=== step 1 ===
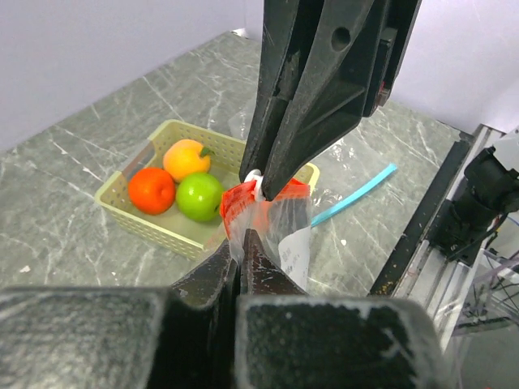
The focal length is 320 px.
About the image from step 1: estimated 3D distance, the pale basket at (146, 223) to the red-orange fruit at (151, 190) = 77 millimeters
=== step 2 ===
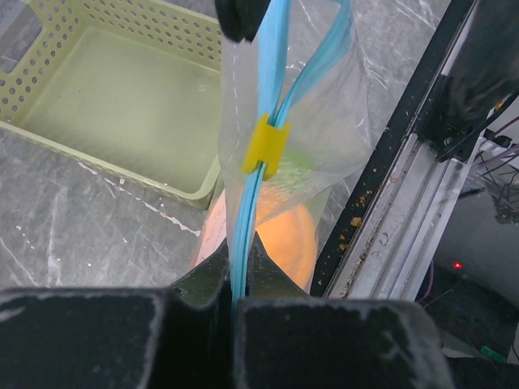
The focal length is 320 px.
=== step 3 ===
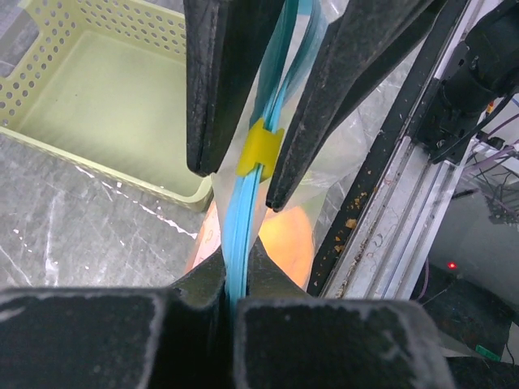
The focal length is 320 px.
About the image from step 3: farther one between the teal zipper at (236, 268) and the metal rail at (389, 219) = the metal rail
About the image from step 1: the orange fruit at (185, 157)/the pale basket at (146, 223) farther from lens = the orange fruit
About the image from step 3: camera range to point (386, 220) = 401 millimeters
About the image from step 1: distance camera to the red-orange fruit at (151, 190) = 502 millimeters
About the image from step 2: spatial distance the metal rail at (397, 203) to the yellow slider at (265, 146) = 368 millimeters
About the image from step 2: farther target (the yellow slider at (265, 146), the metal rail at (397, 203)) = the metal rail
